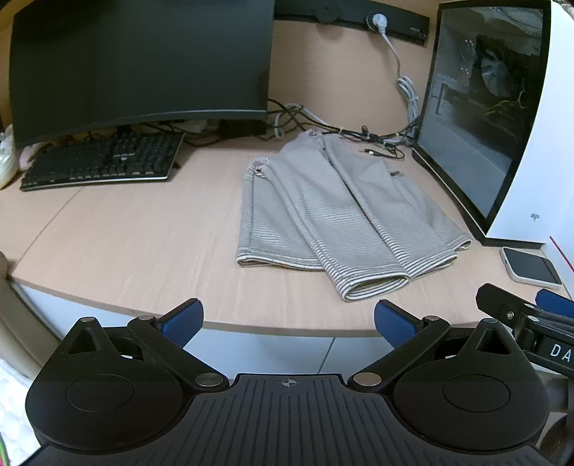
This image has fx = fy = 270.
Would you say the dark monitor near <140, 65> or the desk near <126, 244> is farther from the camera? Format: JSON
Answer:
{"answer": "dark monitor"}
please estimate depth for the surface at <389, 82>
Answer in metres. Format: JSON
Answer:
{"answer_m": 0.573}
Kindly provide the distance between the dark monitor near <140, 65> and the surface at <254, 79>. Answer in metres. Format: JSON
Answer:
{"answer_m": 0.236}
Tell me the distance from the viewpoint to the surface at <254, 79>. Answer in metres. Format: JSON
Answer:
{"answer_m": 0.407}
Estimate the extra distance from the camera to the surface at <445, 167> compared with the surface at <293, 215>. Answer in metres. Format: JSON
Answer:
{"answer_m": 0.121}
What's the depth to the surface at <133, 61> (metres)? Format: JSON
Answer:
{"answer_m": 0.372}
The surface at <87, 233> — depth (metres)? Format: JSON
Answer:
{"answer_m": 0.313}
